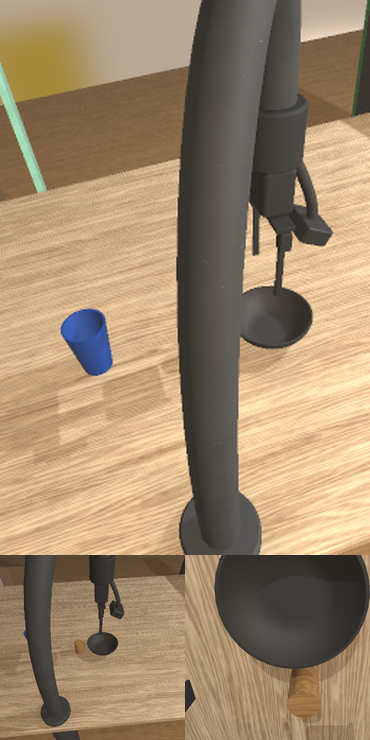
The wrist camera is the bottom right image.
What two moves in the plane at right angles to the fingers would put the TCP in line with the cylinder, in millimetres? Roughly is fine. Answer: It needs 6mm right and 68mm down.
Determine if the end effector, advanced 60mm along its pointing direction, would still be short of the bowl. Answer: Yes
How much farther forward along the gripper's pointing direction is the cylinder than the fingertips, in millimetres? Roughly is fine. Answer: Still 80mm.
